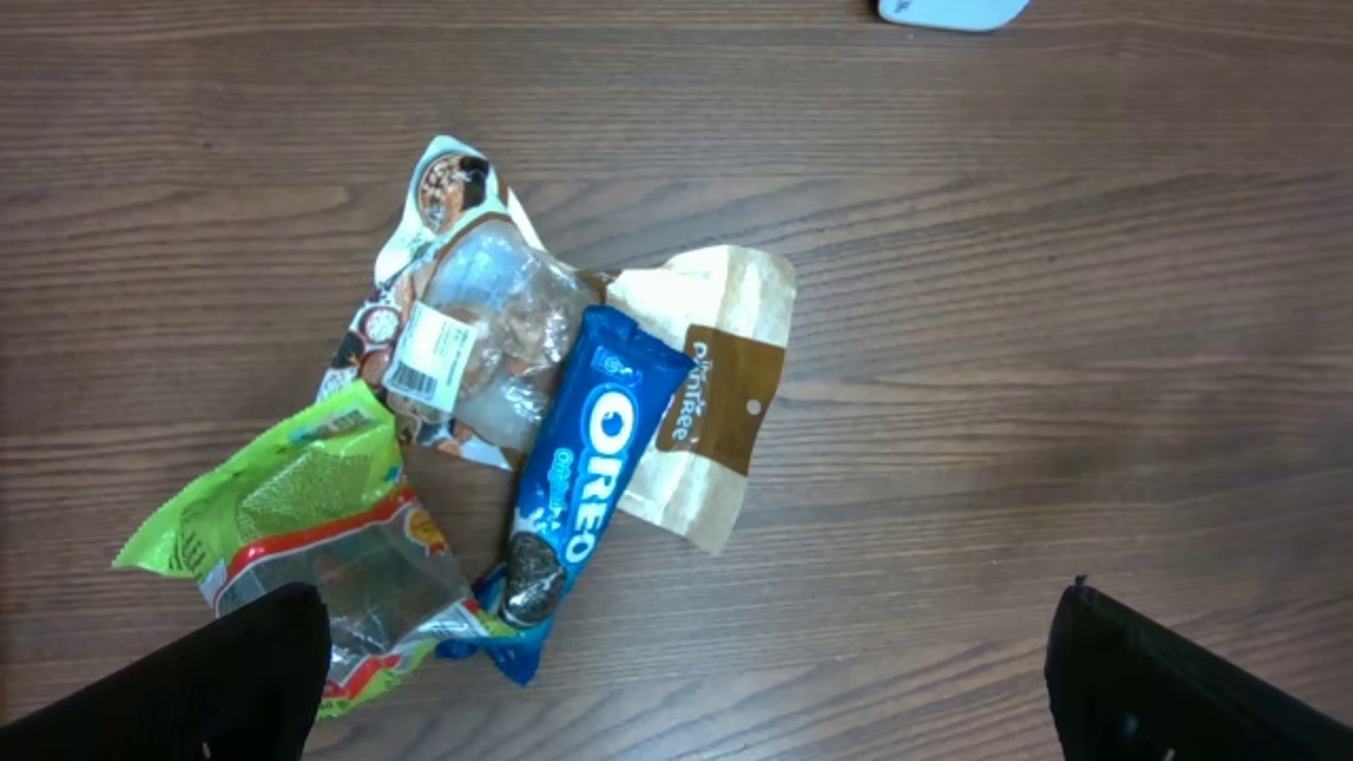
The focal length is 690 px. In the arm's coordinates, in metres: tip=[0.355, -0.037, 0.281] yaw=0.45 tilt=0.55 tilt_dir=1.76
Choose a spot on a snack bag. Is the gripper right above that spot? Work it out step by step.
Snack bag: pixel (303, 514)
Going straight down, the gripper lands at: (598, 488)
Offset right in the picture ≈ -0.132 m
Offset up in the picture ≈ -0.013 m
Picture right, in the arm's axes = (cos(yaw), sin(yaw)) = (cos(0.45), sin(0.45)) = (0.900, 0.435)
Picture up, in the arm's axes = (-sin(yaw), cos(yaw)) = (-0.435, 0.900)
Move = offset right * picture right + offset up * picture up = -0.132 * (0.900, 0.435) + (-0.013) * (-0.435, 0.900) = (-0.113, -0.069) m
Target = tip + move = (0.355, -0.037) + (-0.113, -0.069) = (0.242, -0.106) m
Length of the move = sqrt((-0.113)^2 + (-0.069)^2) = 0.132 m
Lined up (within 0.02 m)? 0.132 >= 0.02, so no
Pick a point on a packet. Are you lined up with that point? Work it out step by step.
Packet: pixel (461, 328)
Going straight down, the gripper lands at: (598, 488)
Offset right in the picture ≈ -0.066 m
Offset up in the picture ≈ 0.075 m
Picture right, in the arm's axes = (cos(yaw), sin(yaw)) = (cos(0.45), sin(0.45)) = (0.900, 0.435)
Picture up, in the arm's axes = (-sin(yaw), cos(yaw)) = (-0.435, 0.900)
Move = offset right * picture right + offset up * picture up = -0.066 * (0.900, 0.435) + 0.075 * (-0.435, 0.900) = (-0.092, 0.039) m
Target = tip + move = (0.355, -0.037) + (-0.092, 0.039) = (0.263, 0.002) m
Length of the move = sqrt((-0.092)^2 + 0.039^2) = 0.100 m
Lined up (within 0.02 m)? 0.100 >= 0.02, so no
